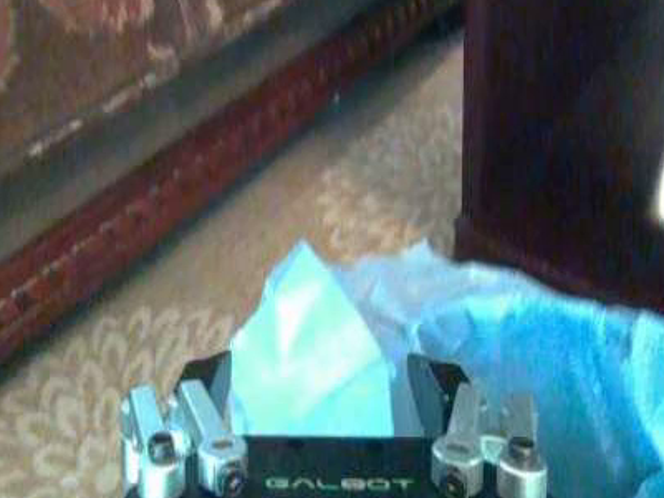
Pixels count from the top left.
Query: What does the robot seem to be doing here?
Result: Gripping thin blue material
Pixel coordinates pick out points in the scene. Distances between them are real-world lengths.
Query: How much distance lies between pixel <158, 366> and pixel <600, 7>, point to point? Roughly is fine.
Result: 60 cm
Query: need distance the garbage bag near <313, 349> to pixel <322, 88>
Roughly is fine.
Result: 76 cm
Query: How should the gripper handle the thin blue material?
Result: Pinch it firmly but move it slowly, so it doesn't tear or snag on the dark furniture nearby.
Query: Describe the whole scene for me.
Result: A black and silver gripper marked GALBOT is in the foreground, with thin, crinkled blue material between its fingers and spread out to the right. Behind it is a beige patterned carpet, with a reddish-brown trimmed piece of patterned furniture on the left. A dark, upright piece that looks like furniture stands on the right.
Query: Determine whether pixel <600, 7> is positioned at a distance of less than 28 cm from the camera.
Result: no
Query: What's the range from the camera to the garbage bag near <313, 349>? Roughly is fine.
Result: 24 cm
